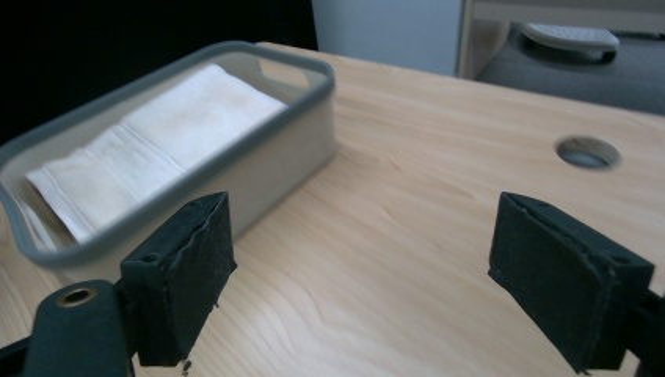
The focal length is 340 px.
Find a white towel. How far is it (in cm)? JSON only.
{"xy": [96, 184], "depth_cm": 29.4}
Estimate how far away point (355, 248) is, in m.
0.271
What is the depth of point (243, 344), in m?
0.227
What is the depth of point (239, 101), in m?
0.344
